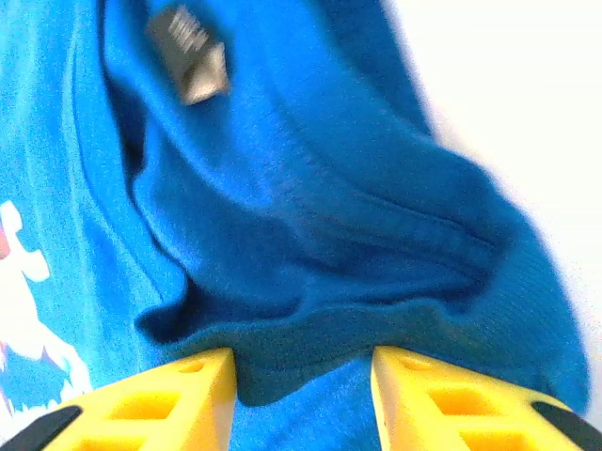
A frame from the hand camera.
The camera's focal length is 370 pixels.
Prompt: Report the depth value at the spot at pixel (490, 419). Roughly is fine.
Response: Approx. 6 cm

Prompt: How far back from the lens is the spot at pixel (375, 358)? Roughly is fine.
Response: Approx. 9 cm

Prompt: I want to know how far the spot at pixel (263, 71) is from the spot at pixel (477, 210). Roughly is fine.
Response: Approx. 6 cm

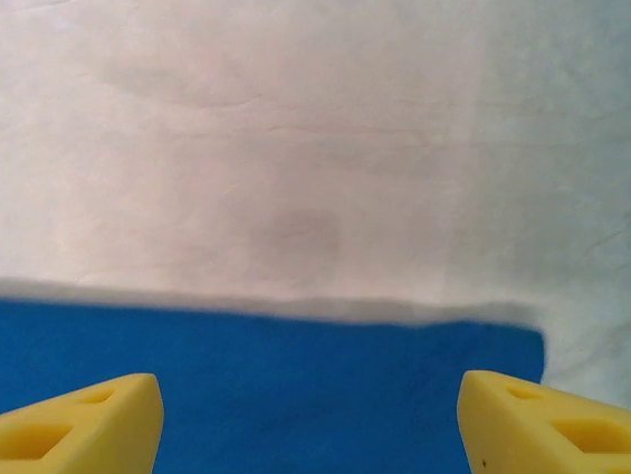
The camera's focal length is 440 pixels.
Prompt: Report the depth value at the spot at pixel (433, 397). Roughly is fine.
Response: Approx. 14 cm

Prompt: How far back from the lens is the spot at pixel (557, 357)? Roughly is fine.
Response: Approx. 14 cm

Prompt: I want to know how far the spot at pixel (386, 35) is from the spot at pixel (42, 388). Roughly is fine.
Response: Approx. 16 cm

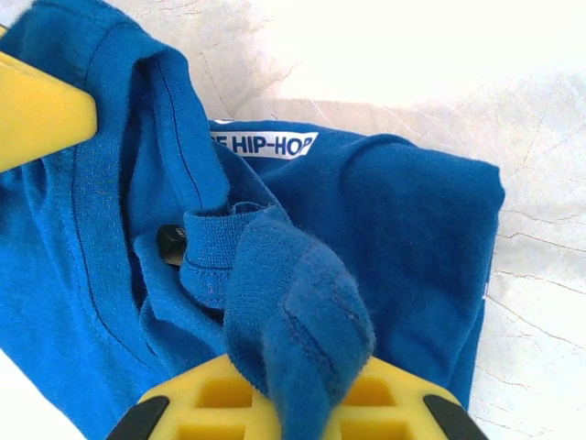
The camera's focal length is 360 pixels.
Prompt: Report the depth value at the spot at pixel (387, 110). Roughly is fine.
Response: Approx. 17 cm

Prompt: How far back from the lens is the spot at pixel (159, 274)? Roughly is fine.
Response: Approx. 12 cm

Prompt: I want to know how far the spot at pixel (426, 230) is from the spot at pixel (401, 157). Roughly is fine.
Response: Approx. 3 cm

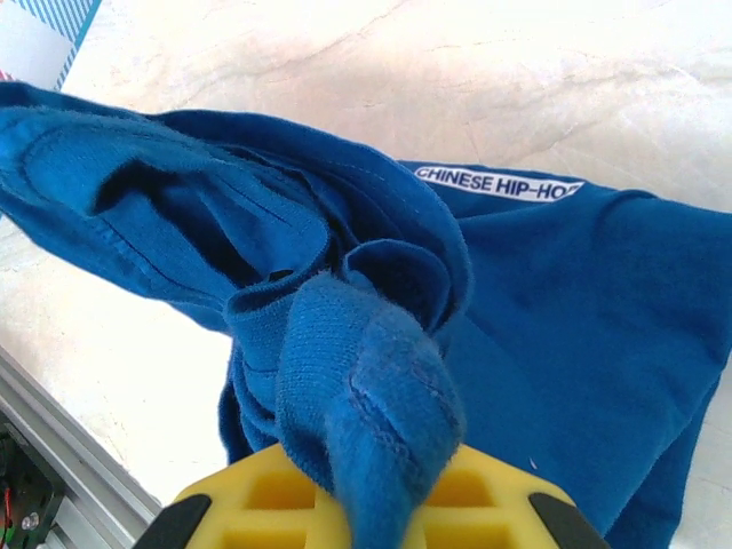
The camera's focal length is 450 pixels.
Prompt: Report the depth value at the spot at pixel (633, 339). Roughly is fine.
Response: Approx. 19 cm

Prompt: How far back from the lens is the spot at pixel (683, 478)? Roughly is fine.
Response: Approx. 18 cm

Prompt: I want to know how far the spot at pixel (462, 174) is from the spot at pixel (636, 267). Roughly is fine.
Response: Approx. 10 cm

